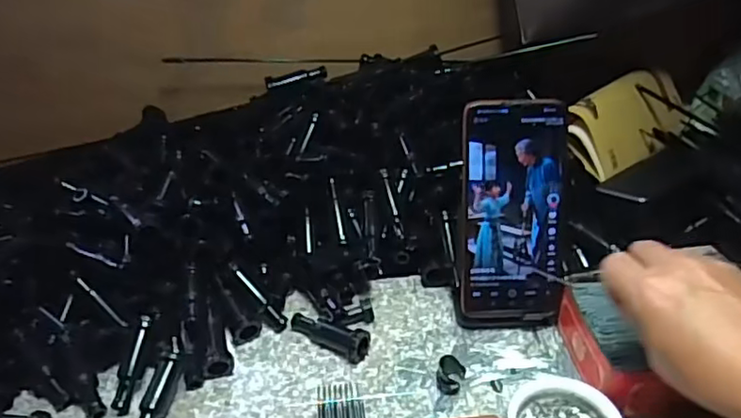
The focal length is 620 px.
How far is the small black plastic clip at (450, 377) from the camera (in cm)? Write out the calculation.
Edges: (450, 354), (450, 395)
Real size across the view ≈ 3.0 cm
Size in pixels = 395 − 354 = 41 px
Distance = focal length × real size / size in pixels = 620 × 3.0 / 41 = 45.4 cm
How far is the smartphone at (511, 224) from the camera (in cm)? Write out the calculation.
Edges: (515, 99), (507, 321)
Real size across the view ≈ 16.9 cm
Size in pixels = √((515 − 507)² + (321 − 99)²) = 222 px
Distance = focal length × real size / size in pixels = 620 × 16.9 / 222 = 47.2 cm
